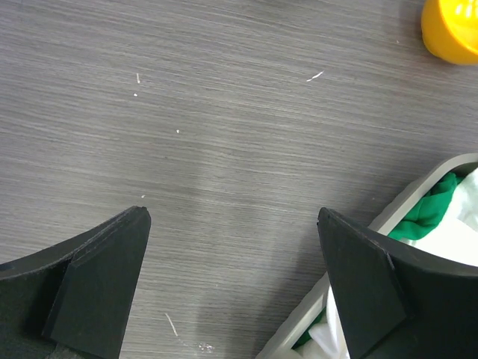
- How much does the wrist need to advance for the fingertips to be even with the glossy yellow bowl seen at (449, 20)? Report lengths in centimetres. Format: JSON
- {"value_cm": 21.3}
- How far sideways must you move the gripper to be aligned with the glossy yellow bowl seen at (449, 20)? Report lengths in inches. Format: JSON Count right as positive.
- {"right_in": 8.1}
